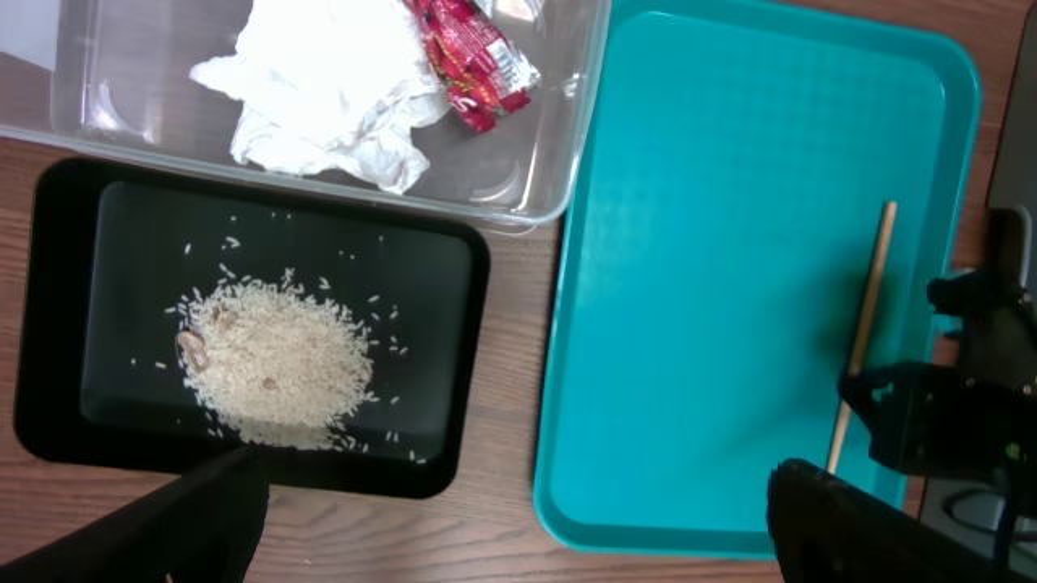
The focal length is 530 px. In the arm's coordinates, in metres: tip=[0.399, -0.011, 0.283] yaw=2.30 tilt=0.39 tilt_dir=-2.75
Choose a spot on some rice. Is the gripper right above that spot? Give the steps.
Rice: pixel (266, 357)
Going straight down, the gripper lands at: (465, 306)
Error right in the image: about -0.138 m
Error up in the image: about -0.036 m
Image right, in the arm's axes = (cos(yaw), sin(yaw)) = (cos(2.30), sin(2.30)) = (-0.666, 0.746)
Image up, in the arm's axes = (-sin(yaw), cos(yaw)) = (-0.746, -0.666)
Move = error right * image right + error up * image up = -0.138 * (-0.666, 0.746) + (-0.036) * (-0.746, -0.666) = (0.119, -0.079) m
New position = tip + move = (0.399, -0.011) + (0.119, -0.079) = (0.518, -0.090) m
Length of the move = sqrt(0.119^2 + (-0.079)^2) = 0.143 m
Lined up (within 0.02 m)? 0.143 >= 0.02, so no
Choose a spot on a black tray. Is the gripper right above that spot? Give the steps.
Black tray: pixel (65, 211)
Going straight down, the gripper lands at: (465, 306)
Error right in the image: about -0.249 m
Error up in the image: about 0.062 m
Image right, in the arm's axes = (cos(yaw), sin(yaw)) = (cos(2.30), sin(2.30)) = (-0.666, 0.746)
Image up, in the arm's axes = (-sin(yaw), cos(yaw)) = (-0.746, -0.666)
Move = error right * image right + error up * image up = -0.249 * (-0.666, 0.746) + 0.062 * (-0.746, -0.666) = (0.120, -0.227) m
New position = tip + move = (0.399, -0.011) + (0.120, -0.227) = (0.519, -0.238) m
Length of the move = sqrt(0.120^2 + (-0.227)^2) = 0.257 m
Lined up (within 0.02 m)? 0.257 >= 0.02, so no
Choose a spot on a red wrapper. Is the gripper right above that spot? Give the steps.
Red wrapper: pixel (470, 59)
Going straight down, the gripper lands at: (465, 306)
Error right in the image: about 0.002 m
Error up in the image: about 0.163 m
Image right, in the arm's axes = (cos(yaw), sin(yaw)) = (cos(2.30), sin(2.30)) = (-0.666, 0.746)
Image up, in the arm's axes = (-sin(yaw), cos(yaw)) = (-0.746, -0.666)
Move = error right * image right + error up * image up = 0.002 * (-0.666, 0.746) + 0.163 * (-0.746, -0.666) = (-0.123, -0.107) m
New position = tip + move = (0.399, -0.011) + (-0.123, -0.107) = (0.276, -0.118) m
Length of the move = sqrt((-0.123)^2 + (-0.107)^2) = 0.163 m
Lined up (within 0.02 m)? 0.163 >= 0.02, so no
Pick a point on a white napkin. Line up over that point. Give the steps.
White napkin: pixel (324, 97)
Going straight down, the gripper lands at: (465, 306)
Error right in the image: about -0.090 m
Error up in the image: about 0.135 m
Image right, in the arm's axes = (cos(yaw), sin(yaw)) = (cos(2.30), sin(2.30)) = (-0.666, 0.746)
Image up, in the arm's axes = (-sin(yaw), cos(yaw)) = (-0.746, -0.666)
Move = error right * image right + error up * image up = -0.090 * (-0.666, 0.746) + 0.135 * (-0.746, -0.666) = (-0.041, -0.157) m
New position = tip + move = (0.399, -0.011) + (-0.041, -0.157) = (0.358, -0.168) m
Length of the move = sqrt((-0.041)^2 + (-0.157)^2) = 0.162 m
Lined up to begin with (within 0.02 m)? 0.162 >= 0.02, so no
